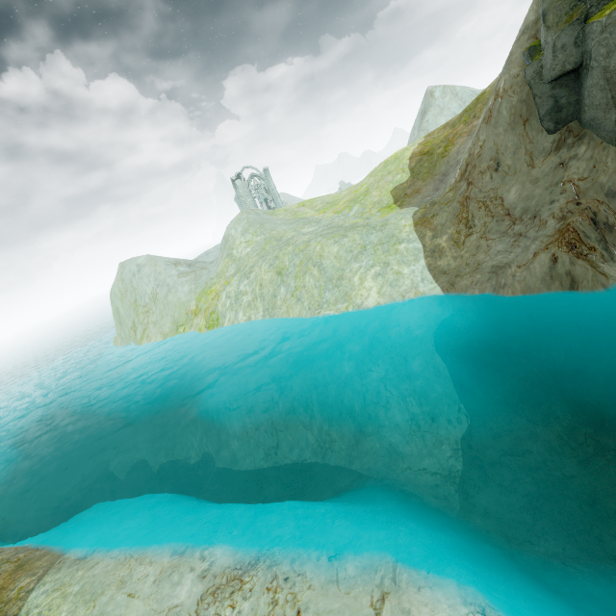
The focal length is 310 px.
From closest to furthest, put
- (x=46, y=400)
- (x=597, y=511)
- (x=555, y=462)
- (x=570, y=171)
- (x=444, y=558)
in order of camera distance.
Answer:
(x=444, y=558) → (x=597, y=511) → (x=555, y=462) → (x=570, y=171) → (x=46, y=400)

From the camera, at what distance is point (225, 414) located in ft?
67.5

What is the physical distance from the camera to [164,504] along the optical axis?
12.0 m

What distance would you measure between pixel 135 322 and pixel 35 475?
1652 centimetres

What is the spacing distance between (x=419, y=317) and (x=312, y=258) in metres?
8.97

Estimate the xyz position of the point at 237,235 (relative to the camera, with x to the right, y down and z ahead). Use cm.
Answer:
(-736, -756, 3206)

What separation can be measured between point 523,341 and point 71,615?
16.8 m

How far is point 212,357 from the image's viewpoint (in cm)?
2589

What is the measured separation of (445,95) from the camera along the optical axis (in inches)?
2201

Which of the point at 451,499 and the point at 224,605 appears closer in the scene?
the point at 224,605

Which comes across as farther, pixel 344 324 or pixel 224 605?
pixel 344 324

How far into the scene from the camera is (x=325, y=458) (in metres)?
16.4

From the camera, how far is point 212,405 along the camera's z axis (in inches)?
845

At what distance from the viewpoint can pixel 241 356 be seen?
23.6m

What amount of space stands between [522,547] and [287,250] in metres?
20.6

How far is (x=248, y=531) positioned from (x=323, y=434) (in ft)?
28.7

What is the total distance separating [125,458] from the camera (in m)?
25.0

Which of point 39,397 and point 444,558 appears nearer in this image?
point 444,558

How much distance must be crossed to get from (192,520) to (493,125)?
21.5 m

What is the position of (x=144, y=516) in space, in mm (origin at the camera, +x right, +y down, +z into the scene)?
(-6005, 7669, 11336)

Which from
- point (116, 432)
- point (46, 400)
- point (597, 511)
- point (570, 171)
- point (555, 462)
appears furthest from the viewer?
point (46, 400)

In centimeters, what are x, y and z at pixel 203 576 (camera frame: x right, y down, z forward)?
(-250, 640, 736)

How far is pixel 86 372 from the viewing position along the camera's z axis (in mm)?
42906
